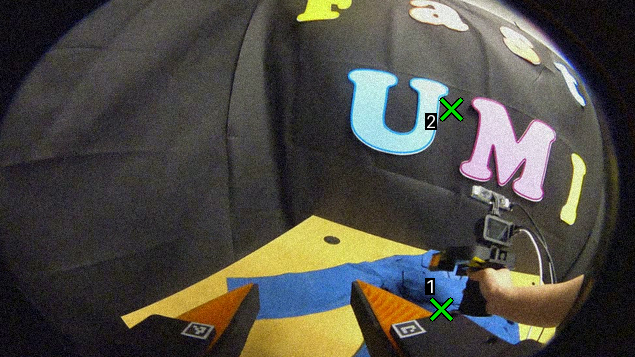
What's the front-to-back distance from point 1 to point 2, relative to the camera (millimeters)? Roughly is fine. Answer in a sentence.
Depth-wise, point 2 exceeds point 1 by 246 mm.
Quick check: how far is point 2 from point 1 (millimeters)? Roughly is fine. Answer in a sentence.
The estimated distance from point 1 to point 2 is 662 mm.
